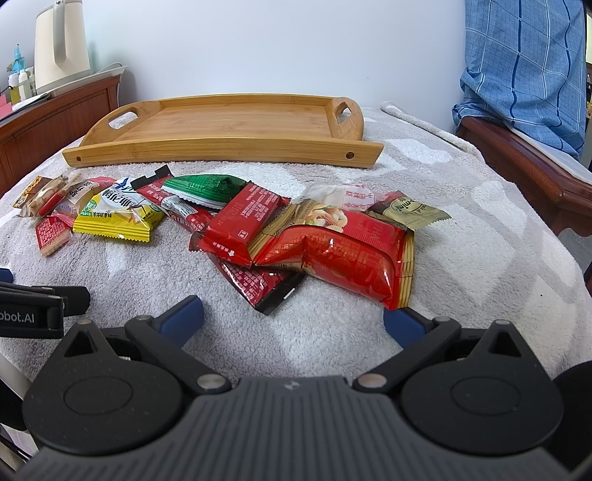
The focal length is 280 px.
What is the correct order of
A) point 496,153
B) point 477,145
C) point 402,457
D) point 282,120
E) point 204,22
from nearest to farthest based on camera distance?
point 402,457
point 282,120
point 496,153
point 477,145
point 204,22

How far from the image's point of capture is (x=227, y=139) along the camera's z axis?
24.6 centimetres

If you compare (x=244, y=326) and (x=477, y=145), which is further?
(x=477, y=145)

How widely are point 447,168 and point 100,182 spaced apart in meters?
0.383

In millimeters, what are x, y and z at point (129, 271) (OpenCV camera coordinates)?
(-111, 24, 163)

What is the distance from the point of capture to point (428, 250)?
0.183 m

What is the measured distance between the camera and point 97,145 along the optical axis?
0.249 meters

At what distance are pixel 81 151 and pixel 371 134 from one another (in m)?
0.387

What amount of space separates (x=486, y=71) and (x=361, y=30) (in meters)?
0.328

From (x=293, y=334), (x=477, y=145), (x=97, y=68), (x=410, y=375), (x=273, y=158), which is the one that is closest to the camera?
(x=410, y=375)

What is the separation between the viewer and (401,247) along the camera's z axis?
0.149 metres

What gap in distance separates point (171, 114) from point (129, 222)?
314 millimetres

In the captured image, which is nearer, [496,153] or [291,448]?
[291,448]

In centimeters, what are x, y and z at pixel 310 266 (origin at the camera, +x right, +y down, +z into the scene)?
(0.9, 1.7, 15.1)

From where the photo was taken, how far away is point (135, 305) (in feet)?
0.479

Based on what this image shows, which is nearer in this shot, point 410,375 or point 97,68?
point 410,375

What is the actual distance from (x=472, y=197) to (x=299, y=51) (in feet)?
1.870

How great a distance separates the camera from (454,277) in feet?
0.550

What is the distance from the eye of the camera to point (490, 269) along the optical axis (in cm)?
17.3

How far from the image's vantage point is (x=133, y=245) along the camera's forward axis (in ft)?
0.587

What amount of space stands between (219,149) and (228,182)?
0.087m

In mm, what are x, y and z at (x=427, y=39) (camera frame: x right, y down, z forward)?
(340, -501, 504)

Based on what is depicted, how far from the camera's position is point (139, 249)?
0.579ft
